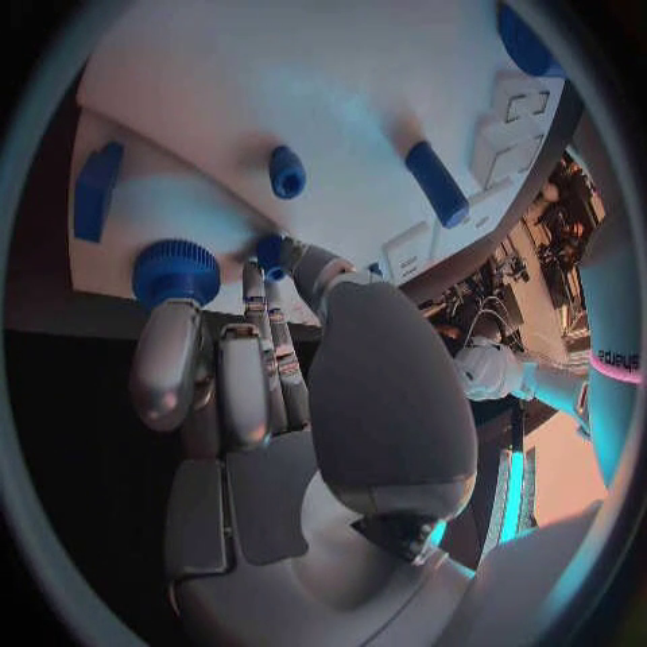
[request] Checking: how far is the spot at pixel x=390, y=231 from my camera right now? (Unit: millimeters) Number only.
[reply] 147
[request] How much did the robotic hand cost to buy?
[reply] Can't tell from the photo
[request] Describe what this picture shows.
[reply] A fisheye view shows a grey robotic hand reaching toward blue parts on a white board, with a cluttered area and another robot arm off to the right.
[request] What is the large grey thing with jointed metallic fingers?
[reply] A robotic hand
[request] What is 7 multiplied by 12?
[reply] 84
